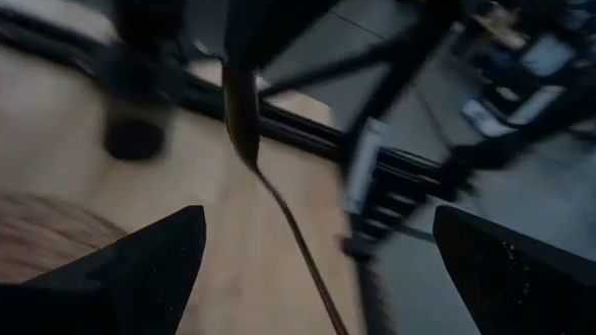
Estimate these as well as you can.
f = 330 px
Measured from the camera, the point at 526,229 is 261 centimeters away.
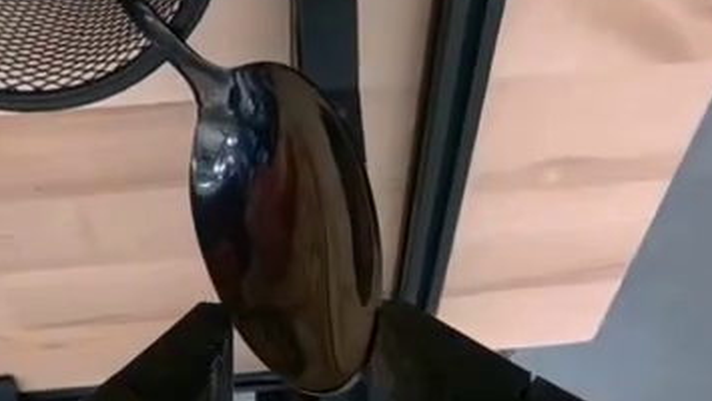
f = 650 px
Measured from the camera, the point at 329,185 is 10 centimeters away.
